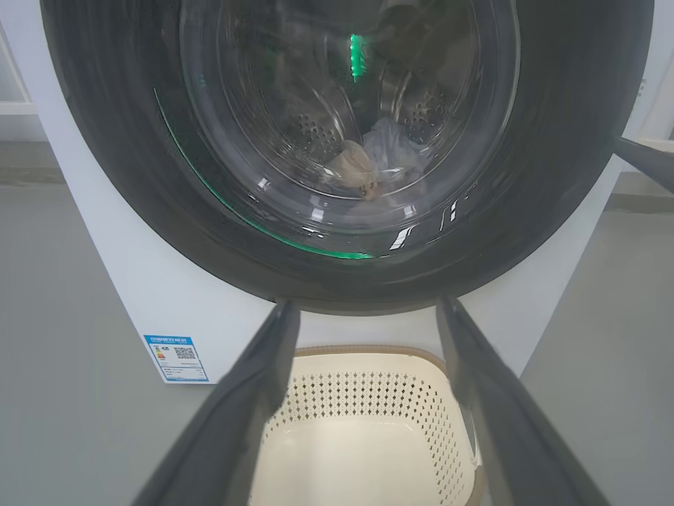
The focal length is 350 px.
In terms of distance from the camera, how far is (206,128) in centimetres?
33.9

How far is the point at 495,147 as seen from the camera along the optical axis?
1.028ft

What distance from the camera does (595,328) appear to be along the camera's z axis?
643mm

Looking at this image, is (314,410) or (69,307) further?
(69,307)

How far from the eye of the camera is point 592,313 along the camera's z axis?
682mm

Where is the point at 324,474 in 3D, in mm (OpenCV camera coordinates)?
(-16, 292, 458)

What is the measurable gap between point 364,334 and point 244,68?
341 mm

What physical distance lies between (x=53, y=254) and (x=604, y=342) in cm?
123.1

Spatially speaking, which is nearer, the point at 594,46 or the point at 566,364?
the point at 594,46

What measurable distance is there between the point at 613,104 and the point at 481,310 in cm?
27.2

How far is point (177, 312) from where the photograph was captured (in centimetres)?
46.3

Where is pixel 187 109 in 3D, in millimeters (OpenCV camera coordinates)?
(-136, -131, 324)

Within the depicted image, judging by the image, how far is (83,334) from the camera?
67.4cm

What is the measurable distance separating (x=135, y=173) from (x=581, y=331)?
2.562ft

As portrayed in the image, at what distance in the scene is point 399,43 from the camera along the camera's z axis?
31.8 cm

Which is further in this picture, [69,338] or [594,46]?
[69,338]

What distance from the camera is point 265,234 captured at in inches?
14.43
